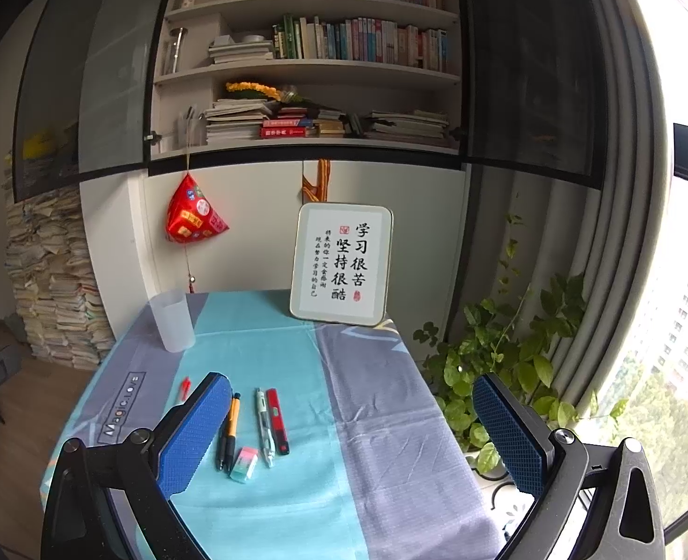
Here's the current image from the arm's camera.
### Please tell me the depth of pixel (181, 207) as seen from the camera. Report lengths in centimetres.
~65.5 cm

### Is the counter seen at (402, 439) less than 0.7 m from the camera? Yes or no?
Yes

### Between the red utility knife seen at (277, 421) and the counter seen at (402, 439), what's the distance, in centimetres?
~16.2 cm

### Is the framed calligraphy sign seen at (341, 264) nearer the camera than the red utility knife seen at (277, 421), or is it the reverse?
The red utility knife

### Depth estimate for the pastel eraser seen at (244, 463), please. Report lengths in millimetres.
~267 mm

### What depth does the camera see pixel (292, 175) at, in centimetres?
~78.3 cm

